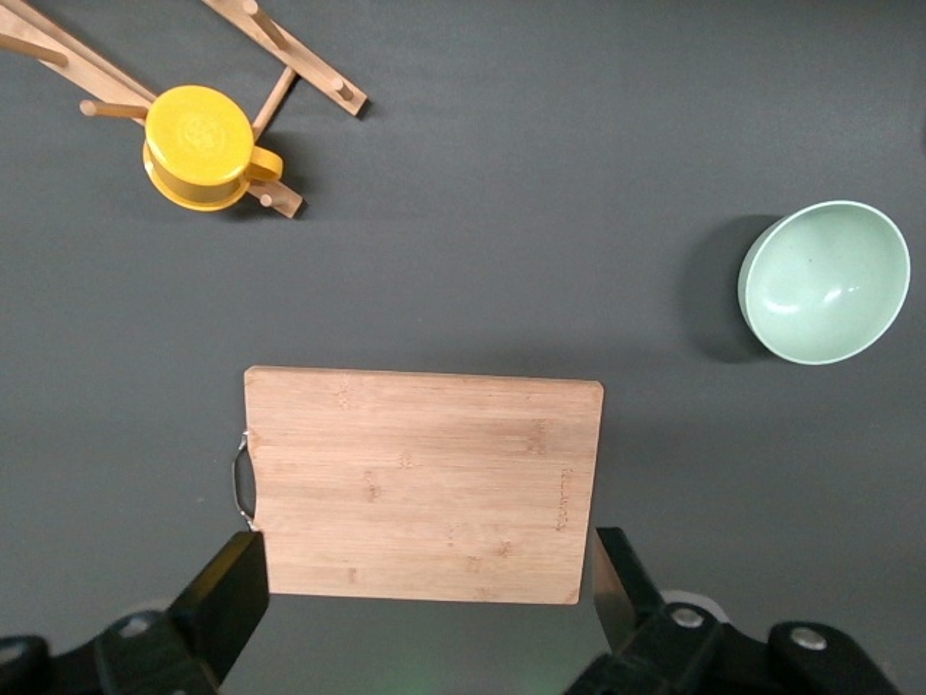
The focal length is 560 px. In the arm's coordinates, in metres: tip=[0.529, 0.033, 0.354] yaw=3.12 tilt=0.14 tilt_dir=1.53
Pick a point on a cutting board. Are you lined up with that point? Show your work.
Cutting board: at (410, 485)
Spot straight below the gripper: (457, 332)
Error right in the image ~ -0.049 m
Error up in the image ~ -0.148 m
Image right, in the arm's axes = (cos(yaw), sin(yaw)) = (cos(3.12), sin(3.12)) = (-1.000, 0.022)
Image up, in the arm's axes = (-sin(yaw), cos(yaw)) = (-0.022, -1.000)
Move = error right * image right + error up * image up = -0.049 * (-1.000, 0.022) + (-0.148) * (-0.022, -1.000) = (0.052, 0.147) m
Target = tip + move = (0.529, 0.033) + (0.052, 0.147) = (0.581, 0.180) m
Distance to move = sqrt(0.052**2 + 0.147**2) = 0.156 m
Lined up (within 0.02 m)? 0.156 >= 0.02, so no
